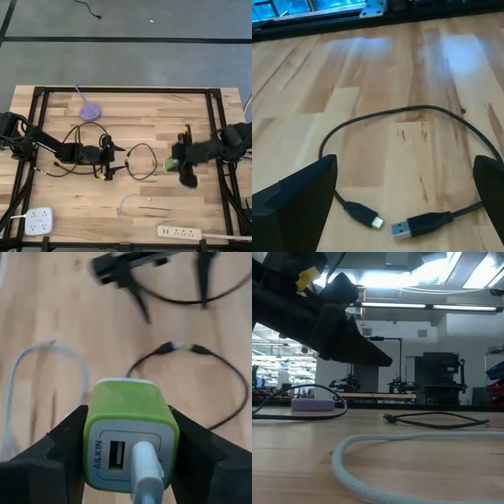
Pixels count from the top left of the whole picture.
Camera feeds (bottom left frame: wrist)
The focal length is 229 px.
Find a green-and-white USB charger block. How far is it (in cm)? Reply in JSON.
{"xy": [129, 409], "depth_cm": 7.0}
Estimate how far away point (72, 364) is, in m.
0.386
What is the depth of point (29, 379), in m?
0.390
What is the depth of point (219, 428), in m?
0.317
